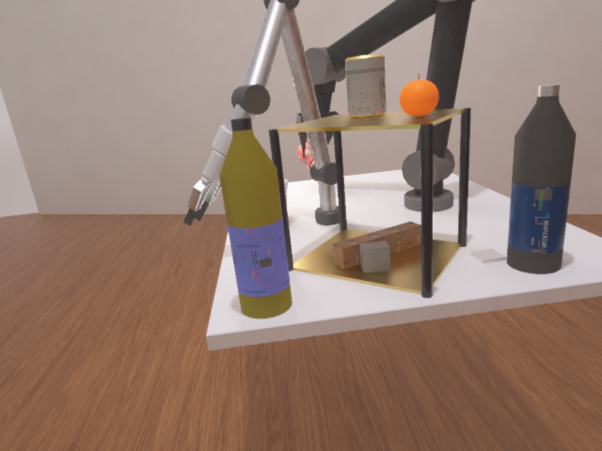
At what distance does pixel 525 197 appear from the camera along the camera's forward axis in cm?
69.7

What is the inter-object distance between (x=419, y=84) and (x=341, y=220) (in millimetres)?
401

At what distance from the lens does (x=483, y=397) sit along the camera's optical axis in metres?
1.579

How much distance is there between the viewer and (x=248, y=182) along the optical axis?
0.600 m

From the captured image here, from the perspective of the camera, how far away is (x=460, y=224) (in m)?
0.851

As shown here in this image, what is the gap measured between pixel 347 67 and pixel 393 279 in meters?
0.402

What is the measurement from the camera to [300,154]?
1403 millimetres

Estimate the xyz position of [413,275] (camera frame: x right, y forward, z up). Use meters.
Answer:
(0.202, 0.750, -0.090)

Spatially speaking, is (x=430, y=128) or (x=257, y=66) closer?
(x=430, y=128)

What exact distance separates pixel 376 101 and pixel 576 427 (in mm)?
1366

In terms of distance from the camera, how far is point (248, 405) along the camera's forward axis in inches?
65.42

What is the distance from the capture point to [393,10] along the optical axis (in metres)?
1.014

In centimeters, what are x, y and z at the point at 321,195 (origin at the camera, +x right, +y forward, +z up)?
(5.2, 107.3, 7.6)

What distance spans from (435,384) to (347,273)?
3.725ft

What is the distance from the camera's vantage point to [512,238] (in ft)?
2.433

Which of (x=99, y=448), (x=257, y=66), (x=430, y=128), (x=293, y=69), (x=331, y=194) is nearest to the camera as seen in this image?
(x=430, y=128)

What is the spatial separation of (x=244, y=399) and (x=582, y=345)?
147.0cm

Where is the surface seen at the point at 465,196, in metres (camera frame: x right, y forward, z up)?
(0.326, 0.830, 0.057)

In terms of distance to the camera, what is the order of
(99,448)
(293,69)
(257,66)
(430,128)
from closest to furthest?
(430,128), (257,66), (293,69), (99,448)

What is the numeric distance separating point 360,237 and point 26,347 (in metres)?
2.208

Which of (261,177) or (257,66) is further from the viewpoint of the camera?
(257,66)

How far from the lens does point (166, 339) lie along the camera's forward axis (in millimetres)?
2173
